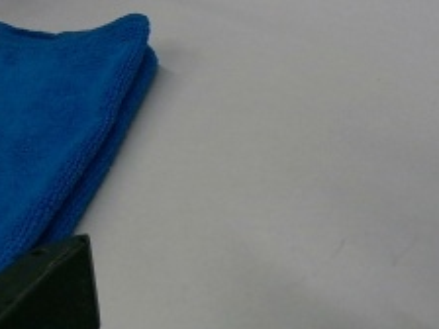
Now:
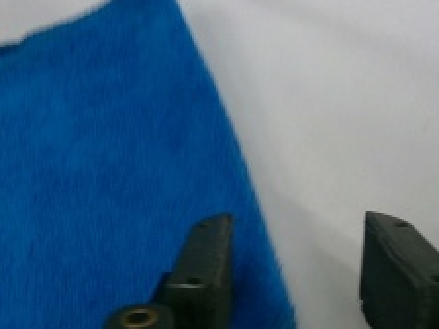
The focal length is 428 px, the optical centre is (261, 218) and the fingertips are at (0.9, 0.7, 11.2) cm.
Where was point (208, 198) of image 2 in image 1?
[68, 58]
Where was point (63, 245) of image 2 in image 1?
out of view
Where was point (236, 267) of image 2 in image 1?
[63, 80]
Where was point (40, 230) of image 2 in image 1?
out of view
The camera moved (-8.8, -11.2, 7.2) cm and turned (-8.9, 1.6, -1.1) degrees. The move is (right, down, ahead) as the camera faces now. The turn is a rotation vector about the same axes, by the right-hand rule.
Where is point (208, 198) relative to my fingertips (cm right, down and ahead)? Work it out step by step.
Match in image 1: (68, 58)
Lens distortion: small
With the camera's turn undone = (68, 58) rotated by (8.9, -1.6, 1.1) degrees = (42, -30)
Disparity in y = -30 − 198 = -228 px
Pixels from centre = -30 − 218 = -248 px
Depth = (focal length × move down − pixels from centre × move ahead) ÷ disparity = (428 × (-11.2) − (-248) × 7.2) ÷ (-228) = (-4793.6 − (-1785.6)) ÷ (-228) = -3008 ÷ (-228) = 13.2 cm
Right of the camera = (x − centre x) × depth ÷ focal length = (208 − 261) × 13.2 ÷ 428 = -1.6 cm
Down from the camera = (y − centre y) × depth ÷ focal length = (198 − 218) × 13.2 ÷ 428 = -0.6 cm
Offset = (right, down, depth) − fingertips = (-1.6, -0.6, 13.2) − (0.9, 0.7, 11.2) = (-2.5, -1.3, 2.0) cm
Between the fingers? no
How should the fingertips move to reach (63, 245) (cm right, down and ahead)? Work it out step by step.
Match in image 1: out of view, so can't triangulate
Estimated depth ≈ 12.7 cm
Right of the camera = (x − centre x) × depth ÷ focal length = (63 − 261) × 12.7 ÷ 428 = -5.9 cm
Down from the camera = (y − centre y) × depth ÷ focal length = (245 − 218) × 12.7 ÷ 428 = 0.8 cm
Offset = (right, down, depth) − fingertips = (-5.9, 0.8, 12.7) − (0.9, 0.7, 11.2) = (-6.8, 0.1, 1.5) cm
Between the fingers? no
